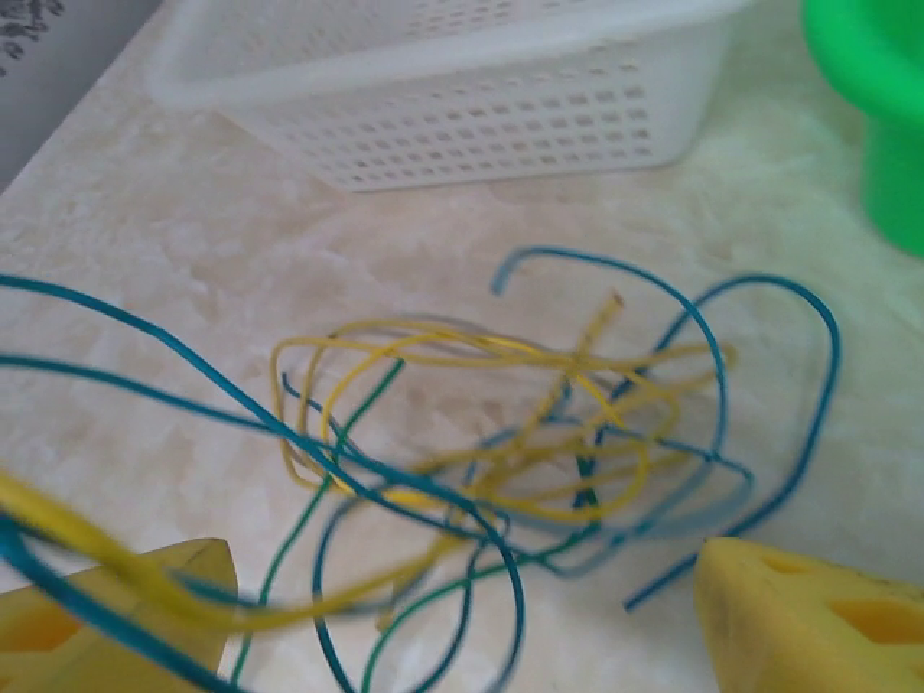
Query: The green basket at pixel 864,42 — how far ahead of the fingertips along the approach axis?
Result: Approx. 94mm.
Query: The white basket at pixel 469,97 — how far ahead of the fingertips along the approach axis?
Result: Approx. 171mm.
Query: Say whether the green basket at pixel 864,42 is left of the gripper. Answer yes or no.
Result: No.
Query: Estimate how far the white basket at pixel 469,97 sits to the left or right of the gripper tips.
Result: Just about 3mm to the right.
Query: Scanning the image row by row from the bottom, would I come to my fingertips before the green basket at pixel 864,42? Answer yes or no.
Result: Yes.
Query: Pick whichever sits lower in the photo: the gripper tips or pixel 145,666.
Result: In the photo, pixel 145,666 appears lower than the gripper tips.
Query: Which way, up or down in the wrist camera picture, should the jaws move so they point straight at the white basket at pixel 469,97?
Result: Nudge it up.
